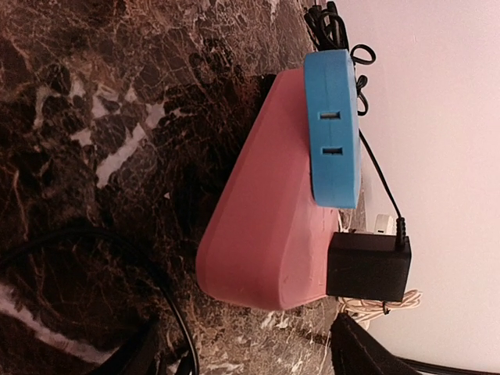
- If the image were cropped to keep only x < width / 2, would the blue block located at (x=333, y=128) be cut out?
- yes
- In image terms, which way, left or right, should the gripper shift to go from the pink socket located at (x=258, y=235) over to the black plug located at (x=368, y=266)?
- right
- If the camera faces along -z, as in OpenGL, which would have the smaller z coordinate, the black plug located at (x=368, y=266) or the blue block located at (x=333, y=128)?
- the black plug
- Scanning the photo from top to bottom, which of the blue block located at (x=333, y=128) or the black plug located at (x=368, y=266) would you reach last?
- the black plug
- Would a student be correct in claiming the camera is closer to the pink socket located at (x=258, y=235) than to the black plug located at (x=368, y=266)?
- yes
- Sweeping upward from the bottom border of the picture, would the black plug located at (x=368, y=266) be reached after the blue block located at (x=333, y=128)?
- no
